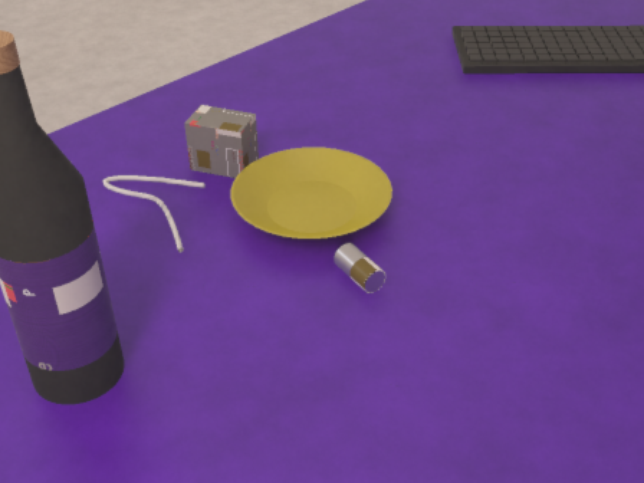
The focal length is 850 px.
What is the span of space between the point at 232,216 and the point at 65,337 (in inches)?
11.28

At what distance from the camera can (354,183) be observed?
0.935 metres

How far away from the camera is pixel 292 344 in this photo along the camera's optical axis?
75.1cm

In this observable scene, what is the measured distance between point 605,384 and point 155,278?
0.425 m

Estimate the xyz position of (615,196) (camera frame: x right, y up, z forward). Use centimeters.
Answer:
(32.4, 5.0, 92.6)

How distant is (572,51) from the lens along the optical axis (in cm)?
117.5

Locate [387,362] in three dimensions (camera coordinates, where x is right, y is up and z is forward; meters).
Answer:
(0.057, -0.105, 0.732)

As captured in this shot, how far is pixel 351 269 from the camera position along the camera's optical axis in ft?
2.635

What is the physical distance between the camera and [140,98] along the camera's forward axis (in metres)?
1.111

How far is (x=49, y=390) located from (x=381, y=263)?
1.083ft

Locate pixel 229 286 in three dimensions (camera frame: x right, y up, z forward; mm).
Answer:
(-88, -43, 814)

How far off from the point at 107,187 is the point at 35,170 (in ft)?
1.199

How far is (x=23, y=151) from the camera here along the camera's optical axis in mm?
576

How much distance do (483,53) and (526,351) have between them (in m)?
0.560

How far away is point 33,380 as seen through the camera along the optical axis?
700 millimetres

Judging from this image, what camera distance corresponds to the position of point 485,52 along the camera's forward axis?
1173mm

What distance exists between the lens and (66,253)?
616mm

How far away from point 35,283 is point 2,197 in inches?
2.82
